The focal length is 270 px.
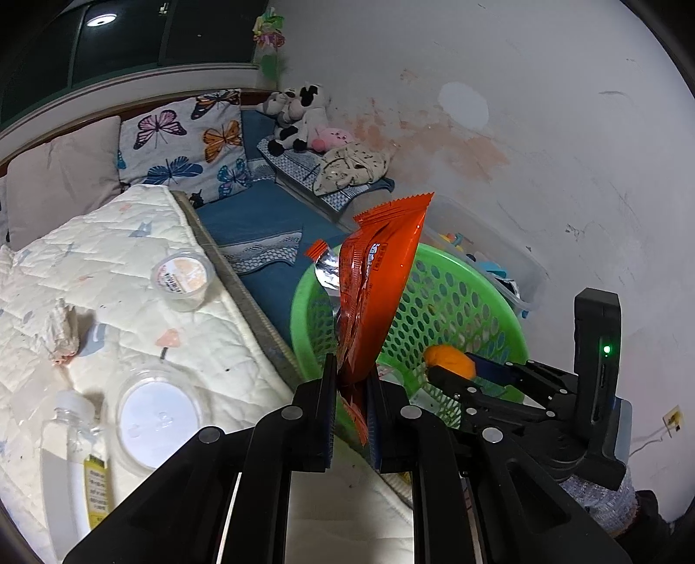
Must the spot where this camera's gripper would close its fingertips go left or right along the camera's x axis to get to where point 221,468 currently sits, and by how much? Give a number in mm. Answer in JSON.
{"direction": "left", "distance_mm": 35}

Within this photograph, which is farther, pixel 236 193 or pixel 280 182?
pixel 280 182

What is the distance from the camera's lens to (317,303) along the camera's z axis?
0.935ft

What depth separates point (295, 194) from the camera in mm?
1126

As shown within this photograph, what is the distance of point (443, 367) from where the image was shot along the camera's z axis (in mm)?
210

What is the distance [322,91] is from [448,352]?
1231 mm

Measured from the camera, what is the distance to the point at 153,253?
0.928ft

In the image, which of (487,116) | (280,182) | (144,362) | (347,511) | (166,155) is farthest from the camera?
(280,182)

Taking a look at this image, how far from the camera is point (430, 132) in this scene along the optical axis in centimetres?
79.7

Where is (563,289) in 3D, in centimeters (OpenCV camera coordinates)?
(69.2, -1.8, 64.7)

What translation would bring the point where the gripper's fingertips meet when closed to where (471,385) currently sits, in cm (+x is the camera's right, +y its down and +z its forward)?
(9.2, 3.2, 4.3)

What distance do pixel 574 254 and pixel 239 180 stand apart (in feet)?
4.317

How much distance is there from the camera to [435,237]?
59.4 centimetres

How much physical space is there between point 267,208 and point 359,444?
1006mm

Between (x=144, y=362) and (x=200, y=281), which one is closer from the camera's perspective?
(x=144, y=362)

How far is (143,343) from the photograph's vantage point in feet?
0.651

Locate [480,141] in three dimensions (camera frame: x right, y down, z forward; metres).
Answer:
(0.433, -0.497, 0.682)

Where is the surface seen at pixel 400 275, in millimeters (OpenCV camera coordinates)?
(19, -7, 92)

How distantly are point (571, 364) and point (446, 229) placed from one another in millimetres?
680

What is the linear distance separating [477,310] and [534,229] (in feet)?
1.861

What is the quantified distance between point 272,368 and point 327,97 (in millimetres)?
1268

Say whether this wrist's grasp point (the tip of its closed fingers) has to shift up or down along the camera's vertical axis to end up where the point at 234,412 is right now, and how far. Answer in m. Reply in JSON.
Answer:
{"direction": "down", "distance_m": 0.059}

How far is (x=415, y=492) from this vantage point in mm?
52

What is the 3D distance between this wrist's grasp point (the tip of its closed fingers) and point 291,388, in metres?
0.111

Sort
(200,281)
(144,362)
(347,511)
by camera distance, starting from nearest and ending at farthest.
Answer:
(347,511) < (144,362) < (200,281)

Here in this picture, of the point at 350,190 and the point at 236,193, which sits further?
the point at 236,193

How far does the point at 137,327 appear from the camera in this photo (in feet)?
0.677
